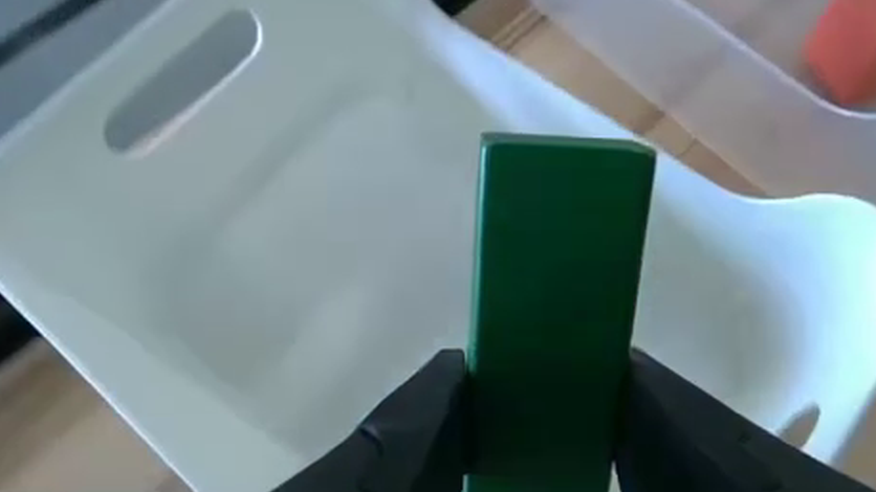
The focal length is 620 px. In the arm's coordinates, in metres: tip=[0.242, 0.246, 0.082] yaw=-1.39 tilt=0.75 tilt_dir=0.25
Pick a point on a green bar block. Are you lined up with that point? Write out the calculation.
Green bar block: pixel (563, 309)
Spot straight below the gripper: (542, 381)
Offset right in the image ~ 0.003 m
Offset up in the image ~ 0.006 m
Image right, in the arm's axes = (cos(yaw), sin(yaw)) = (cos(-1.39), sin(-1.39)) = (0.180, -0.984)
Image up, in the arm's axes = (-sin(yaw), cos(yaw)) = (0.984, 0.180)
Move = offset right * image right + offset up * image up = 0.003 * (0.180, -0.984) + 0.006 * (0.984, 0.180) = (0.006, -0.002) m
Goal = tip + move = (0.242, 0.246) + (0.006, -0.002) = (0.248, 0.244) m
Length of the move = sqrt(0.006**2 + (-0.002)**2) = 0.006 m
Lined up (within 0.02 m)? 0.006 < 0.02, so yes
